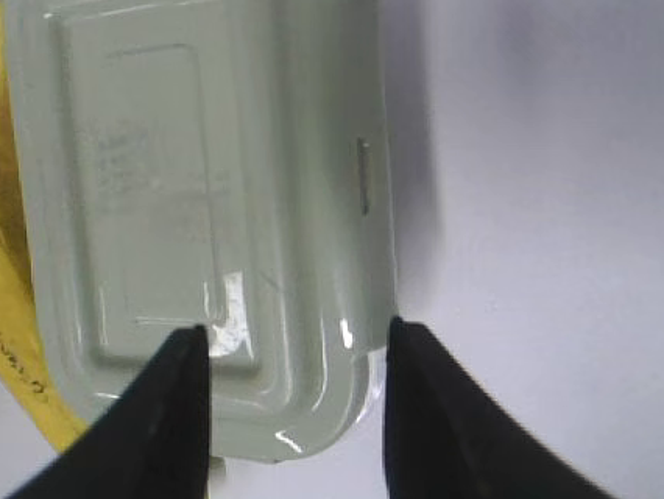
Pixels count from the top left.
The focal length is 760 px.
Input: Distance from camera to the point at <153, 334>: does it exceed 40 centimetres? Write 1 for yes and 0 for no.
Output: 0
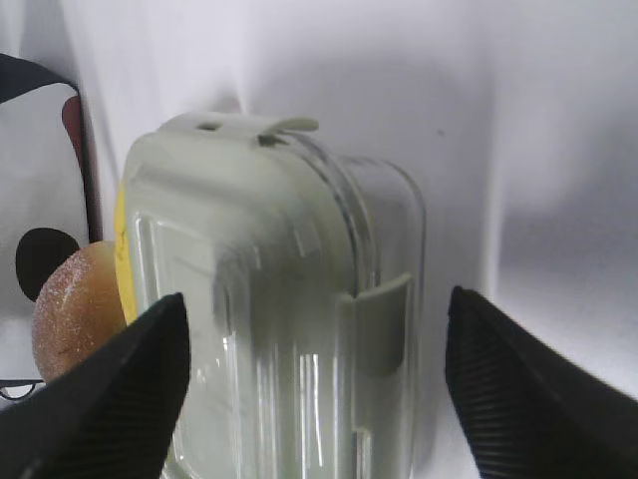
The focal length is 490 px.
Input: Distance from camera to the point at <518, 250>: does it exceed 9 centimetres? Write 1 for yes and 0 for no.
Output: 1
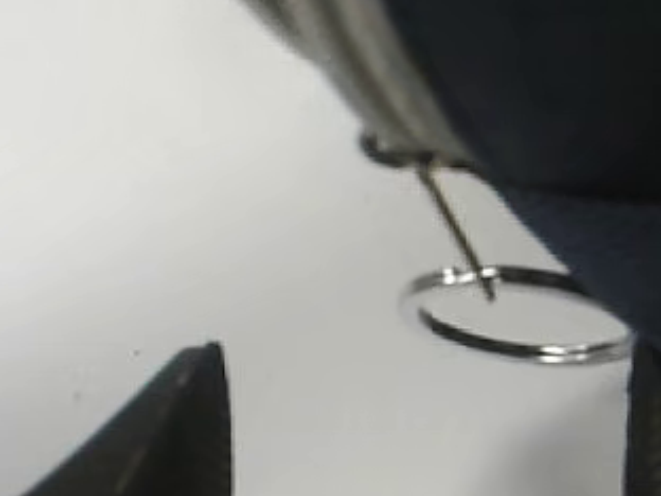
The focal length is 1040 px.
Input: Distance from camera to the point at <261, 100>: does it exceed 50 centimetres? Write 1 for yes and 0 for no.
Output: 0
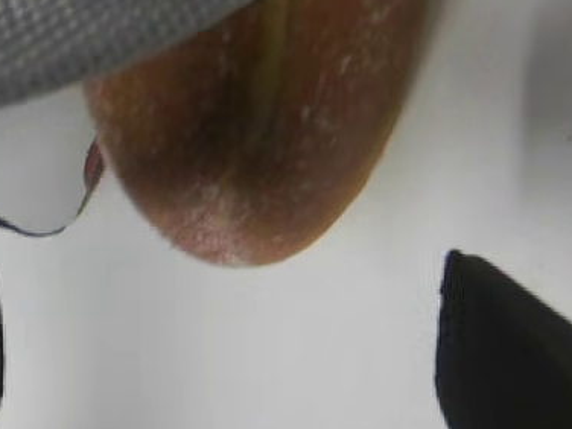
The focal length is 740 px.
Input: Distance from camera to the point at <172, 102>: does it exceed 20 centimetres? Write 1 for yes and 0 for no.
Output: 0
